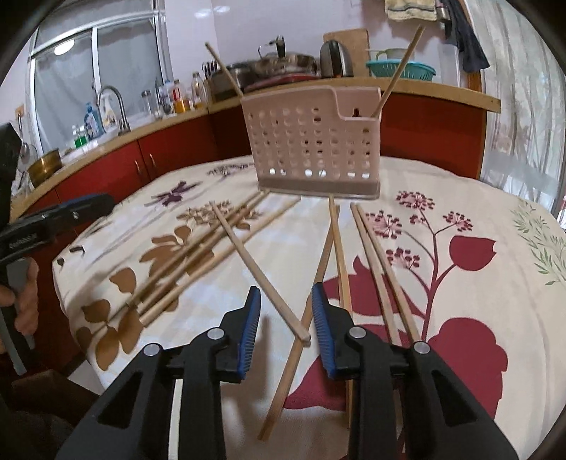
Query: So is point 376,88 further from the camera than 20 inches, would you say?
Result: No.
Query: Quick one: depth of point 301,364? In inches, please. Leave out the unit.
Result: 4.5
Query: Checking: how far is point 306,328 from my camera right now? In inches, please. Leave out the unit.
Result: 5.3
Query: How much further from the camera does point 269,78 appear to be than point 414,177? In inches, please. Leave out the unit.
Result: 18.5
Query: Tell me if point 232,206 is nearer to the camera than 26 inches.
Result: Yes.
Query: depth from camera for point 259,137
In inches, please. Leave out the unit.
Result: 10.9
